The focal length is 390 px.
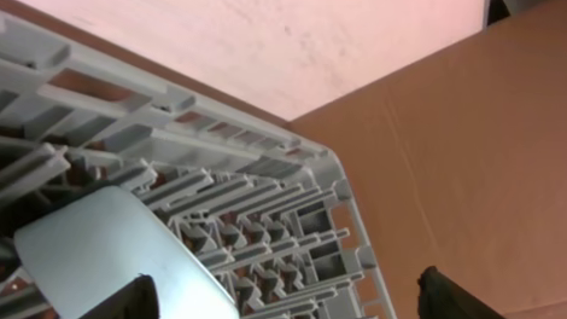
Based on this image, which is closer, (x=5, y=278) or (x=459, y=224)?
(x=5, y=278)

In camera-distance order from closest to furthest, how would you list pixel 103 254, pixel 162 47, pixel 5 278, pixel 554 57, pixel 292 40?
1. pixel 103 254
2. pixel 5 278
3. pixel 162 47
4. pixel 292 40
5. pixel 554 57

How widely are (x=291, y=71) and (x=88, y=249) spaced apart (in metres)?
0.428

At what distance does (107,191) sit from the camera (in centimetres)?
18.3

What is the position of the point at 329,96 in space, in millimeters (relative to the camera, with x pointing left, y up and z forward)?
(-79, 109, 675)

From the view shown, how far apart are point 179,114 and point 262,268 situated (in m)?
0.210

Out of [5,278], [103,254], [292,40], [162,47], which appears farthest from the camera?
[292,40]

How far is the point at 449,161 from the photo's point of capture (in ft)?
2.006

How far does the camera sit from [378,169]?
0.661 metres

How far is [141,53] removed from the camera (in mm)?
402

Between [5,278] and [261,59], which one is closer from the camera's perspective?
[5,278]

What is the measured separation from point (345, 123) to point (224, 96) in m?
0.243

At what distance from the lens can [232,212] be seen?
1.378 feet

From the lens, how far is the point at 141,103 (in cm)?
25.0

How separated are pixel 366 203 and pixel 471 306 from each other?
602 millimetres

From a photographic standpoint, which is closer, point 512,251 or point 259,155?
point 259,155

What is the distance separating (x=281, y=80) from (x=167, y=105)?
0.319m

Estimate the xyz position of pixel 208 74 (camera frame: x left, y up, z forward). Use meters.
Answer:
(0.093, 0.105, 0.483)

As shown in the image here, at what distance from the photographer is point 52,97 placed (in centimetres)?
21.1

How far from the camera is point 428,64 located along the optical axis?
0.637 m

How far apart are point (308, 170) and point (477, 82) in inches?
11.91

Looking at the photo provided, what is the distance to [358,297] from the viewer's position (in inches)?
19.82

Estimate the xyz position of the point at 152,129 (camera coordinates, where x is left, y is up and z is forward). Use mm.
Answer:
(96, 22, 286)
